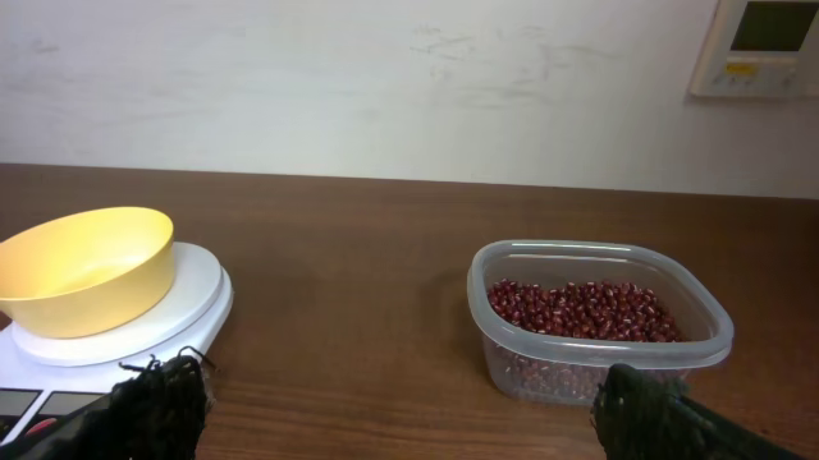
How far is the scale near (60, 372) from the end effector fingertips? (in inches)
Answer:
12
Current distance from fingertips to the pale yellow bowl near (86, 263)? (in inches)
Answer:
14
